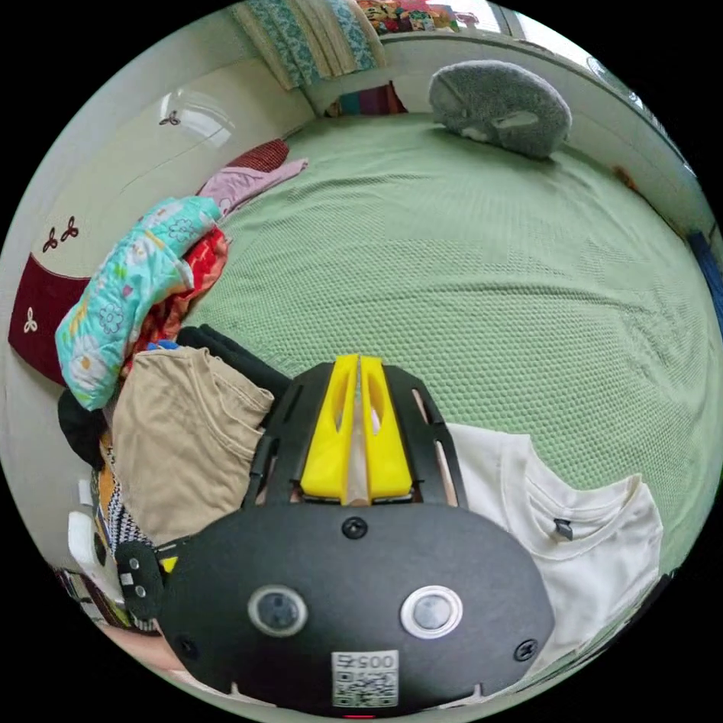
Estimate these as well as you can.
The spot at column 209, row 357 vs the spot at column 406, row 539, which is nearer the lens?
Answer:
spot at column 406, row 539
Can you see whether the spot at column 279, row 246 or the spot at column 239, row 357 is farther from the camera?
Answer:
spot at column 279, row 246
How far off is the spot at column 171, row 350 from whoever took this picture, in inches? Round it. Leave out the unit.
Answer:
7
Range to the spot at column 307, row 185, in inches? Round it. Leave out the unit.
Answer:
15
